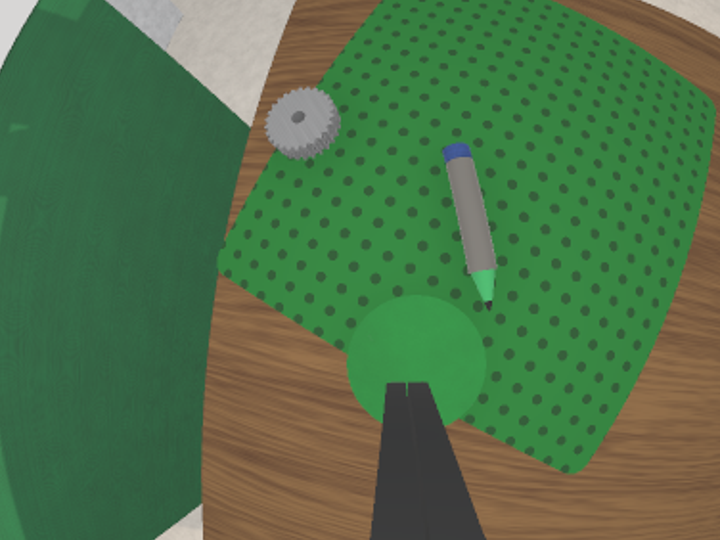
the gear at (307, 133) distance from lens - 24.0 centimeters
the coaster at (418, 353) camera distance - 22.4 centimeters
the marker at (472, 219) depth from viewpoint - 21.1 centimeters
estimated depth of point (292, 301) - 24.9 centimeters
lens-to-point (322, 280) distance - 24.6 centimeters
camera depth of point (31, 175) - 31.0 centimeters
